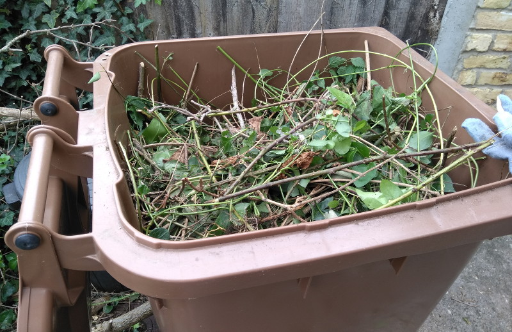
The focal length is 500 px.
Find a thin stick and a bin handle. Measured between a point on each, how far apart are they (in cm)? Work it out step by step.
Thin stick: pixel (342, 168), depth ≈ 91.0 cm
Bin handle: pixel (62, 89), depth ≈ 106.4 cm
Offset in the image plane ≈ 59.3 cm
Depth offset = 106.4 - 91.0 = 15.4 cm
Total distance = √(offset in the image plane² + depth offset²) = √(59.3² + 15.4²) = 61.3 cm
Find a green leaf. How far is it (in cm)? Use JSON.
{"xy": [372, 199], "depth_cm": 83.9}
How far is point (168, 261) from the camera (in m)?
0.665
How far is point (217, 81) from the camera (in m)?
1.266
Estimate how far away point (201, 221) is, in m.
0.910
